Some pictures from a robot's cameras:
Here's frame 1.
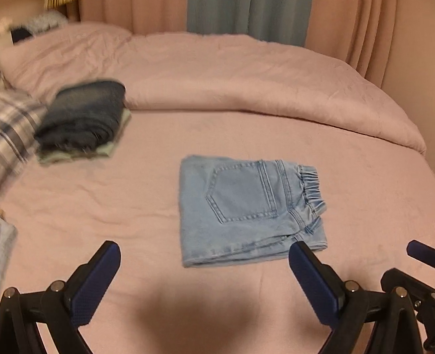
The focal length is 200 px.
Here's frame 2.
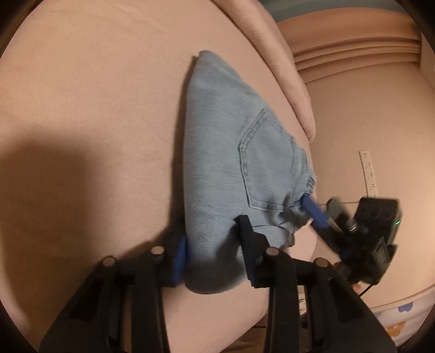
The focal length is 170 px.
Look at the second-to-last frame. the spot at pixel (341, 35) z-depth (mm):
937
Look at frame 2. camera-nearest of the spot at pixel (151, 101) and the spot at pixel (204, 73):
spot at pixel (151, 101)
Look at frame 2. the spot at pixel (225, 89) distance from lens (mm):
144
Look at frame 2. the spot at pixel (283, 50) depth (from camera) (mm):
434
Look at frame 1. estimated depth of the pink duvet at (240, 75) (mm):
572
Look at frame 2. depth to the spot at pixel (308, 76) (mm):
1251
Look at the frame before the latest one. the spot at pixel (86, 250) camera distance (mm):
257
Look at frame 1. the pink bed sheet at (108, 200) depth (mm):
327
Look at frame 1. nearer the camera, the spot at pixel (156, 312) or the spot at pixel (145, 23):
spot at pixel (156, 312)
